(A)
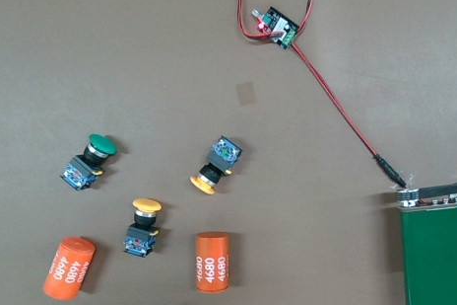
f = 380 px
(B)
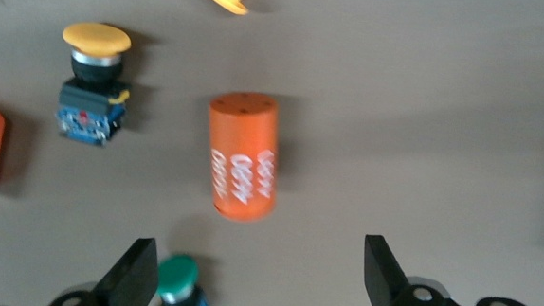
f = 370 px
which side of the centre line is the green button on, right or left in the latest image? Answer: left
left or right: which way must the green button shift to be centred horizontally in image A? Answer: right
